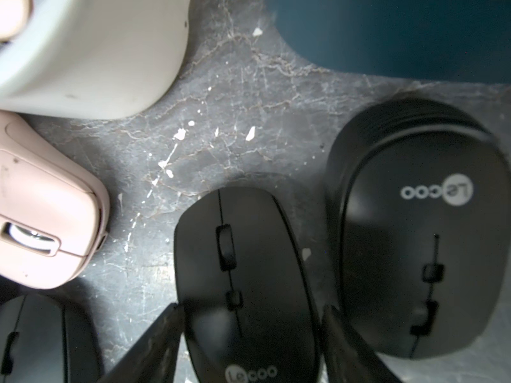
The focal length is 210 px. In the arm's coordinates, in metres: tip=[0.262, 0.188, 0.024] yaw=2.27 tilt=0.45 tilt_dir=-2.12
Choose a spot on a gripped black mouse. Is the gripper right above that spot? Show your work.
Gripped black mouse: at (240, 265)
Going straight down, the gripper lands at: (255, 314)
Offset right in the picture ≈ -0.006 m
Offset up in the picture ≈ 0.023 m
Picture right, in the arm's axes = (cos(yaw), sin(yaw)) = (cos(2.27), sin(2.27)) = (-0.644, 0.765)
Picture up, in the arm's axes = (-sin(yaw), cos(yaw)) = (-0.765, -0.644)
Move = offset right × picture right + offset up × picture up = -0.006 × (-0.644, 0.765) + 0.023 × (-0.765, -0.644) = (-0.014, -0.019) m
New position = tip + move = (0.262, 0.188) + (-0.014, -0.019) = (0.248, 0.169) m
Length of the move = √((-0.014)² + (-0.019)²) = 0.024 m
Lined up (within 0.02 m)? 0.024 ≥ 0.02, so no
